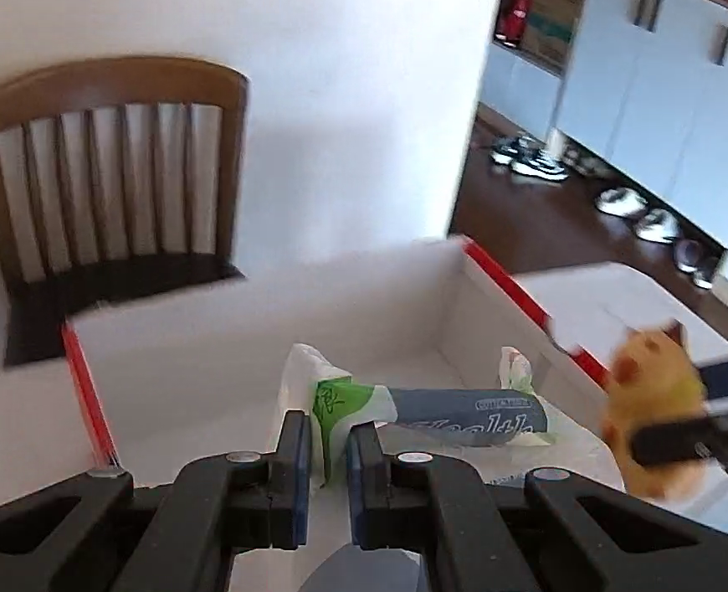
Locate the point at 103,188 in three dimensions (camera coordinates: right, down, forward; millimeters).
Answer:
(-438, -180, 982)

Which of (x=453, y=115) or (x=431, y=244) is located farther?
(x=453, y=115)

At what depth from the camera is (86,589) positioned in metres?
0.068

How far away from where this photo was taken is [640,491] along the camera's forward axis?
0.759 feet

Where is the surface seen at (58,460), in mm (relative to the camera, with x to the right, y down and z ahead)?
(-197, 109, 363)

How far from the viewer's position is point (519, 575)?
67mm

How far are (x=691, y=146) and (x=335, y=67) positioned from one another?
5.186 ft

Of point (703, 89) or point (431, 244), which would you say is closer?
point (431, 244)

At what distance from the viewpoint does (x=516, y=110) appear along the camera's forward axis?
2817mm

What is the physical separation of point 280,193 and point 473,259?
836 mm

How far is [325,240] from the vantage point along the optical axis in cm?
135.1

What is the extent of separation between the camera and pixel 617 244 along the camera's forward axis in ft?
7.621

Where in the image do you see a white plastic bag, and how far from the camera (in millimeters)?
(577, 453), 160 millimeters

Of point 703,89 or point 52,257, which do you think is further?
point 703,89

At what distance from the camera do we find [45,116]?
2.752 ft

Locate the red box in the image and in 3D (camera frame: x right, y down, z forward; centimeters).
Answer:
(87, 389), at (-13.7, 4.8, 28.8)

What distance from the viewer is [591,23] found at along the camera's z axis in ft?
7.470

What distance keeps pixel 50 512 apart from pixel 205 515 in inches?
0.93

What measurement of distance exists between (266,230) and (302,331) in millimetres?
871
